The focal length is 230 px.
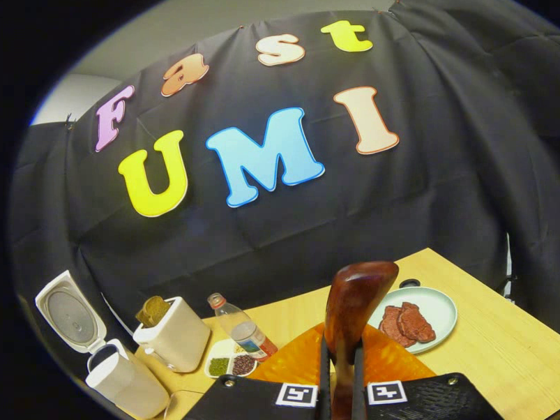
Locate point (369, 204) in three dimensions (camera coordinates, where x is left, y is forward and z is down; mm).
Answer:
(-292, 698, -25)

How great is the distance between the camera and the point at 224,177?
76.1cm

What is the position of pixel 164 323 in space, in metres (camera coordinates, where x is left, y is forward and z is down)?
(0.314, 0.436, 0.295)

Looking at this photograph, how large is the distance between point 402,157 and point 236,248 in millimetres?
678

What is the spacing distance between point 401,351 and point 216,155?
2.607 feet

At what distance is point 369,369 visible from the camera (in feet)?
0.231

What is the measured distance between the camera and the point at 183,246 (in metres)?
0.808

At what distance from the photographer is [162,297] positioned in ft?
2.778

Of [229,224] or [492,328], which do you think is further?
[229,224]

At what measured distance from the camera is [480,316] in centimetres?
23.9

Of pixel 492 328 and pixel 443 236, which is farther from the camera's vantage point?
pixel 443 236

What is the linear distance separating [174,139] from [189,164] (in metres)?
0.142

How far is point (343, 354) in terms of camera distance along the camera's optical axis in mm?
91

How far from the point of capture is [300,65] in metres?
0.683

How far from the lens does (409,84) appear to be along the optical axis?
0.602m

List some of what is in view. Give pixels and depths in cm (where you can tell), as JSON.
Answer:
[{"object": "bottle", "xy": [240, 330], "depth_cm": 35.6}, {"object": "toaster", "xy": [173, 336], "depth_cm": 43.3}, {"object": "wooden spoon", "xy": [348, 321], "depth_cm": 8.6}, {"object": "table", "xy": [518, 364]}]

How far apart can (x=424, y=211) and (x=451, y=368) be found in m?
0.610

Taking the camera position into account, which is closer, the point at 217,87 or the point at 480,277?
the point at 480,277
